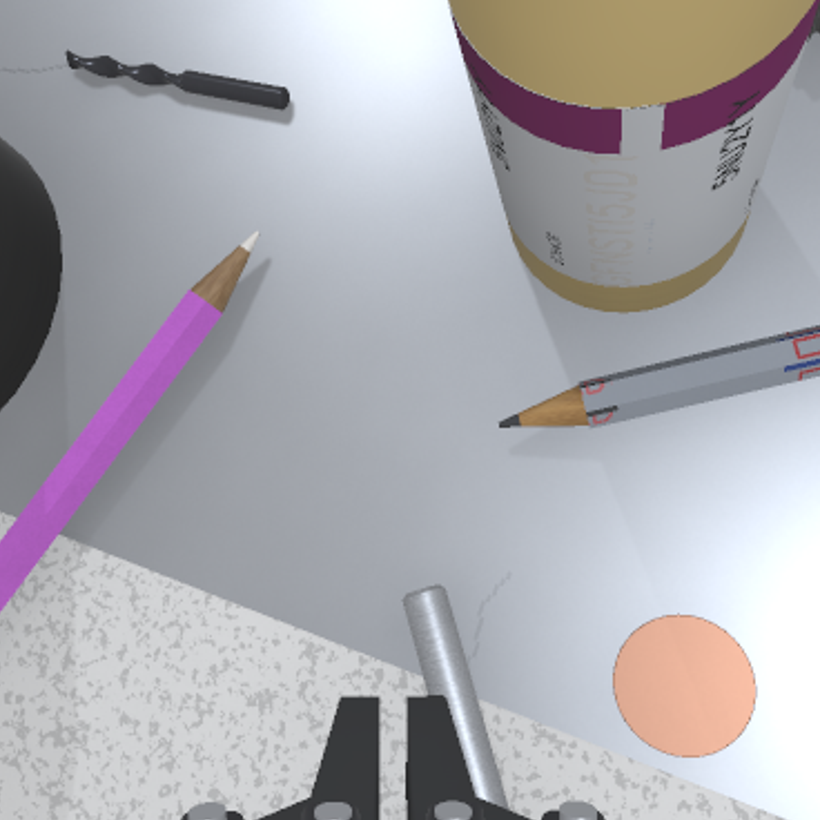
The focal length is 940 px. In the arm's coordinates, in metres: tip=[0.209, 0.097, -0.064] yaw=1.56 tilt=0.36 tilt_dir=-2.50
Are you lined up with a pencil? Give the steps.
Pencil: pixel (34, 533)
Going straight down, the gripper lands at: (411, 737)
Error right in the image ≈ -0.075 m
Error up in the image ≈ 0.038 m
Image right, in the arm's axes = (cos(yaw), sin(yaw)) = (cos(1.56), sin(1.56)) = (0.011, 1.000)
Image up, in the arm's axes = (-sin(yaw), cos(yaw)) = (-1.000, 0.011)
Move = error right × image right + error up × image up = -0.075 × (0.011, 1.000) + 0.038 × (-1.000, 0.011) = (-0.039, -0.075) m
New position = tip + move = (0.209, 0.097) + (-0.039, -0.075) = (0.170, 0.022) m
Length of the move = √((-0.039)² + (-0.075)²) = 0.085 m
Lined up (within 0.02 m)? 0.085 ≥ 0.02, so no
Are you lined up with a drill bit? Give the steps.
Drill bit: pixel (188, 81)
Going straight down, the gripper lands at: (411, 737)
Error right in the image ≈ -0.051 m
Error up in the image ≈ 0.139 m
Image right, in the arm's axes = (cos(yaw), sin(yaw)) = (cos(1.56), sin(1.56)) = (0.011, 1.000)
Image up, in the arm's axes = (-sin(yaw), cos(yaw)) = (-1.000, 0.011)
Move = error right × image right + error up × image up = -0.051 × (0.011, 1.000) + 0.139 × (-1.000, 0.011) = (-0.140, -0.049) m
New position = tip + move = (0.209, 0.097) + (-0.140, -0.049) = (0.069, 0.048) m
Length of the move = √((-0.140)² + (-0.049)²) = 0.148 m
Lined up (within 0.02 m)? 0.148 ≥ 0.02, so no
